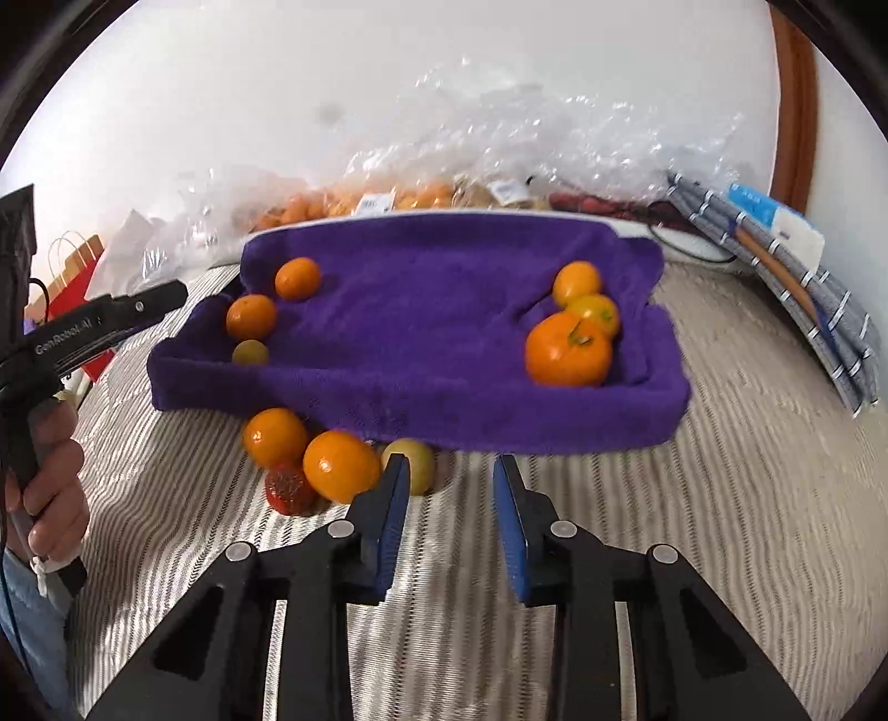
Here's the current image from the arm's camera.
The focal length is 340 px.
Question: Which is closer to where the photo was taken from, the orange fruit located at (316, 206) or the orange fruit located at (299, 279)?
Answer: The orange fruit located at (299, 279), I think.

